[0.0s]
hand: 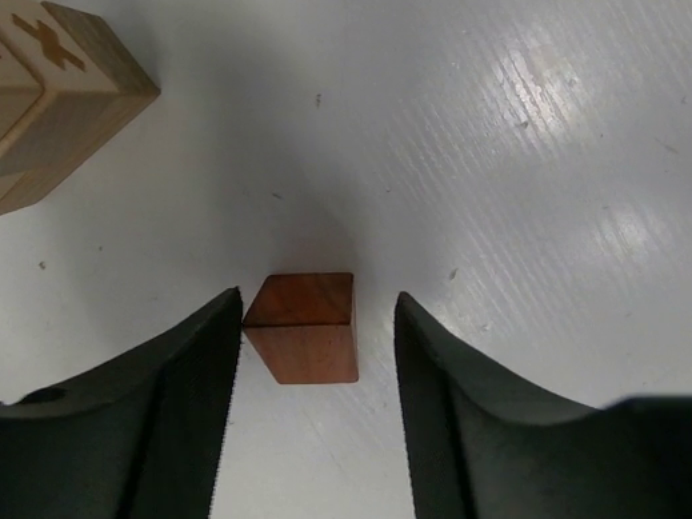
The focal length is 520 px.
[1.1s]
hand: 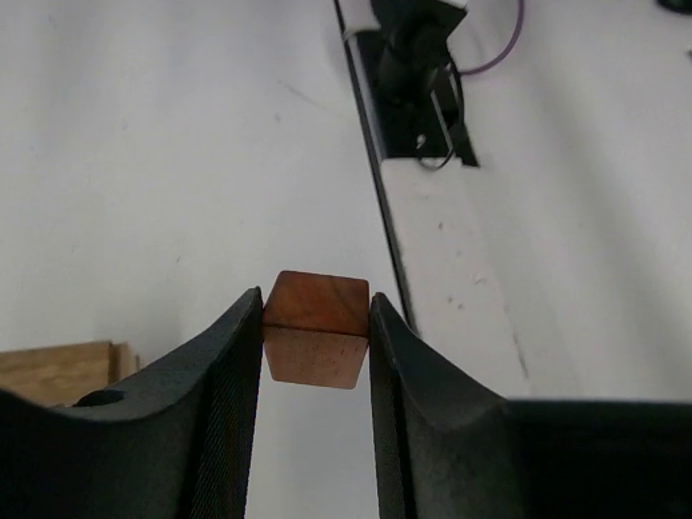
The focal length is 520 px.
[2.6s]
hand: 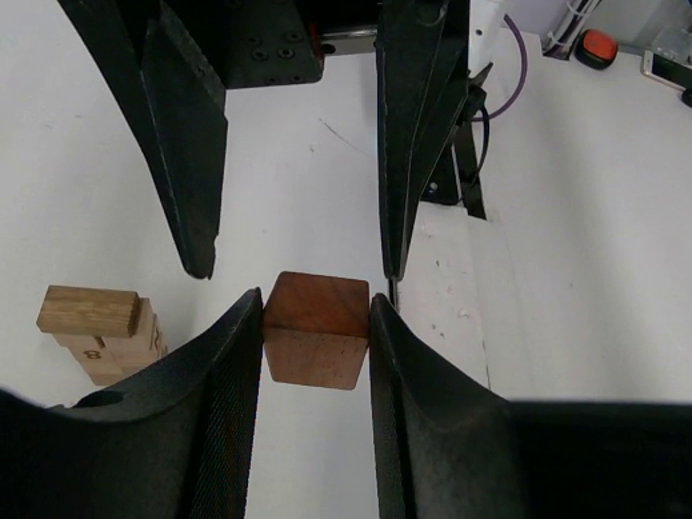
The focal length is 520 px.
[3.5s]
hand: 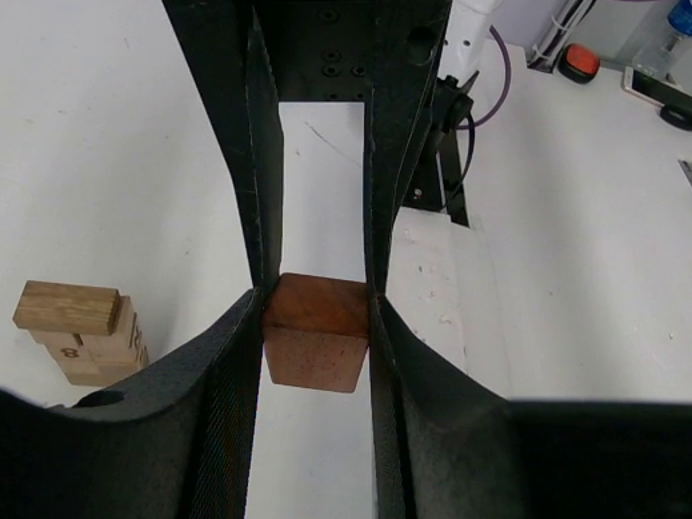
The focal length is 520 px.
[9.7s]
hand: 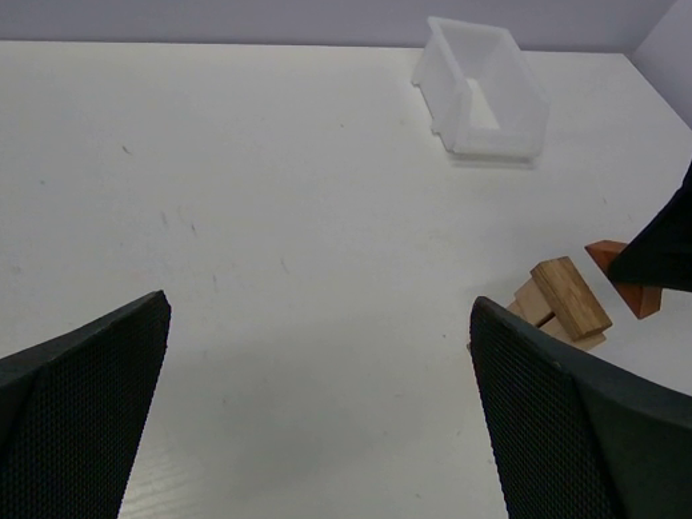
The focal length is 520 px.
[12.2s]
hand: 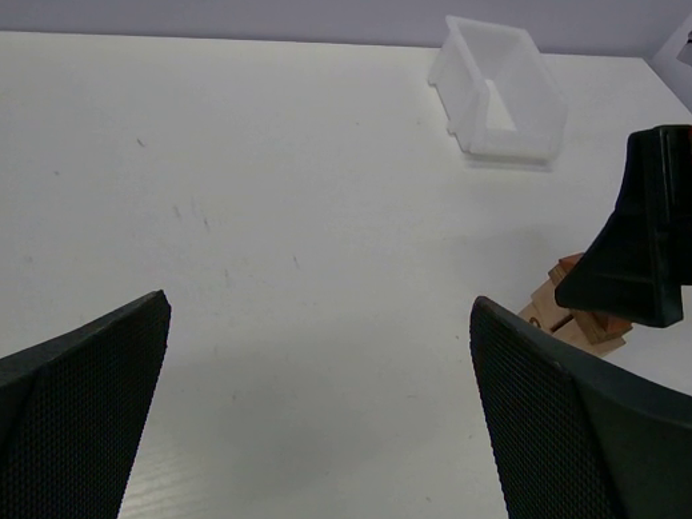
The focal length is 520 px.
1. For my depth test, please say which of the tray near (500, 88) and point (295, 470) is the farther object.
My answer is the tray near (500, 88).
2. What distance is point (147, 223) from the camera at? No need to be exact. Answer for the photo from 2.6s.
Depth: 21in.
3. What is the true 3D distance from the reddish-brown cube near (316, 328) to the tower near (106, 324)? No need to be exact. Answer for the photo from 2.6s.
approx 10in
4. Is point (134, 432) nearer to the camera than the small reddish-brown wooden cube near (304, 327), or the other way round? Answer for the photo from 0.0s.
Should be point (134, 432).
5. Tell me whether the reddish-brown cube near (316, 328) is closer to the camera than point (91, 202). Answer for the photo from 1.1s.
yes
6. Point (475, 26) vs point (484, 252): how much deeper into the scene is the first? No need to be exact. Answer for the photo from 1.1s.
7in.
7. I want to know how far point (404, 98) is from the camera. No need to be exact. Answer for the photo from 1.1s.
Its depth is about 22in.
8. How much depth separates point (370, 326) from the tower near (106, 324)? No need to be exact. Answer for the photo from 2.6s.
The tower near (106, 324) is 8in farther back.
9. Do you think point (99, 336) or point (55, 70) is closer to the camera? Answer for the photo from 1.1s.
Looks like point (99, 336).
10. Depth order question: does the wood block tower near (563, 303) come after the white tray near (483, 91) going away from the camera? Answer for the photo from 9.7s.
no
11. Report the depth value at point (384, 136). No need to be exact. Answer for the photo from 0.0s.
6in from the camera.
